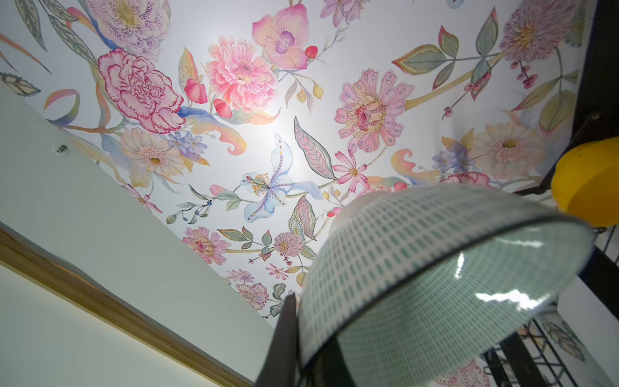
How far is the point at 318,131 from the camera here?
452 mm

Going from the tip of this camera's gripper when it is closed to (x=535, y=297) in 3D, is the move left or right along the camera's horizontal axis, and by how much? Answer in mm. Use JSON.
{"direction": "right", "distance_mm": 99}

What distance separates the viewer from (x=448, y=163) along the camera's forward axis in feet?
1.510

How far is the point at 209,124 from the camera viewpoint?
467mm

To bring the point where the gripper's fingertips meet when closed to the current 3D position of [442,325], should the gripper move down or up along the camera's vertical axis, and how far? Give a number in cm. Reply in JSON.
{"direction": "down", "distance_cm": 2.1}

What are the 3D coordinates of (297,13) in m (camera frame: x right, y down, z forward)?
(-0.005, -0.256, 0.347)

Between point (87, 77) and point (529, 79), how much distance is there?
81.0 cm

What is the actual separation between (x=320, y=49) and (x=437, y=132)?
0.888ft

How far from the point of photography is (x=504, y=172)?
45.1cm

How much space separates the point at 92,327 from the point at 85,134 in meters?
1.313

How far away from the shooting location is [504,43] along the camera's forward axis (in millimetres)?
340

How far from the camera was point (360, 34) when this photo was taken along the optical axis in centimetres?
35.6

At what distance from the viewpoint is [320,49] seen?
372 millimetres

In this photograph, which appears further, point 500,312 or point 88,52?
point 88,52

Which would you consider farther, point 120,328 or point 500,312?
point 120,328

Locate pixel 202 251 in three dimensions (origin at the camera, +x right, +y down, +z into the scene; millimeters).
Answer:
(-323, 206, 714)

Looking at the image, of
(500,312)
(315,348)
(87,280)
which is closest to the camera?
(315,348)

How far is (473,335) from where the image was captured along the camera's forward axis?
0.367 ft

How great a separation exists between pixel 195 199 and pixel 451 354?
23.84 inches

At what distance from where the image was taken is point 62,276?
3.784 ft

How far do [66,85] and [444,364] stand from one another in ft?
2.327

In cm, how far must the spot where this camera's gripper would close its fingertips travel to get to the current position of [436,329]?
8.1

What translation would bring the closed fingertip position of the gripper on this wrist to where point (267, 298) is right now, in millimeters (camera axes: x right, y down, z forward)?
(-127, 359, 735)

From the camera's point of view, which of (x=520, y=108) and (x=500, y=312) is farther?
(x=520, y=108)

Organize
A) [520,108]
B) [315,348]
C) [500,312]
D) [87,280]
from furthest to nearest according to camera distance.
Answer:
1. [87,280]
2. [520,108]
3. [500,312]
4. [315,348]

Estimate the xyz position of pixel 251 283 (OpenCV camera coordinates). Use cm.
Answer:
(-18.0, 33.7, 78.7)

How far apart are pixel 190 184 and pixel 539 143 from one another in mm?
756
